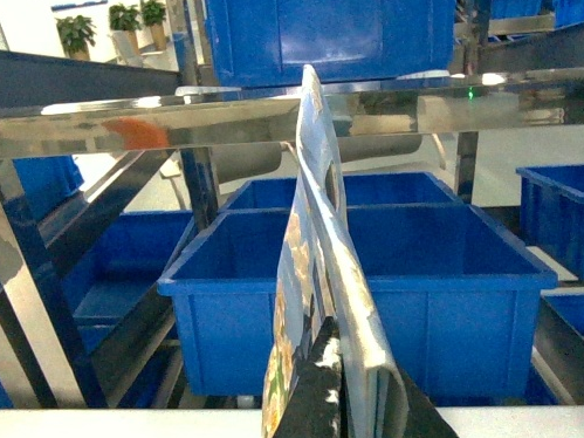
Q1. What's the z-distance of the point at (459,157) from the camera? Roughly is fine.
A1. Around 1.07 meters.

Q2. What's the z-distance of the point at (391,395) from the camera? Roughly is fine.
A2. Around 0.07 meters.

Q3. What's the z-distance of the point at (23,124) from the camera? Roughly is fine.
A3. Around 0.41 meters.

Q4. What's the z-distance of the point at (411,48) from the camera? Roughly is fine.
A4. Around 0.62 meters.

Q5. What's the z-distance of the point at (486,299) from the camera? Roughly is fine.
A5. Around 0.54 meters.

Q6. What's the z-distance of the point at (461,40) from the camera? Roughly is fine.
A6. Around 1.02 meters.

